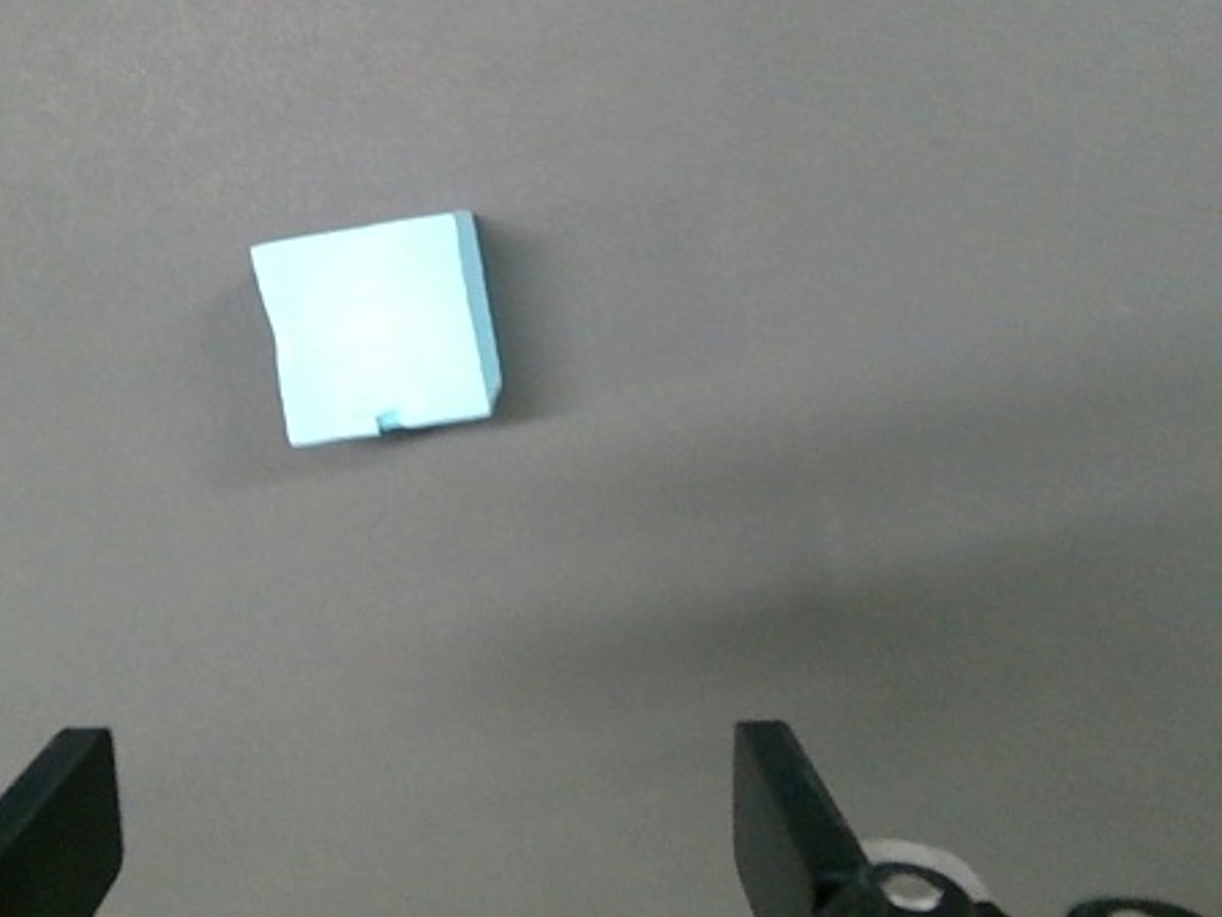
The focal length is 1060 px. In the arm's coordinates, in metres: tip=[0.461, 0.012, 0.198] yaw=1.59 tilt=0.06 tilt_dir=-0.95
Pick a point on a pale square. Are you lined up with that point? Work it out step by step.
Pale square: at (380, 326)
Where the gripper would land: (499, 499)
Error right in the picture ≈ -0.030 m
Error up in the picture ≈ 0.065 m
Picture right, in the arm's axes = (cos(yaw), sin(yaw)) = (cos(1.59), sin(1.59)) = (-0.019, 1.000)
Picture up, in the arm's axes = (-sin(yaw), cos(yaw)) = (-1.000, -0.019)
Move = error right × picture right + error up × picture up = -0.030 × (-0.019, 1.000) + 0.065 × (-1.000, -0.019) = (-0.064, -0.031) m
Target = tip + move = (0.461, 0.012) + (-0.064, -0.031) = (0.397, -0.019) m
Distance to move = √((-0.064)² + (-0.031)²) = 0.071 m
Lined up (within 0.02 m)? 0.071 ≥ 0.02, so no
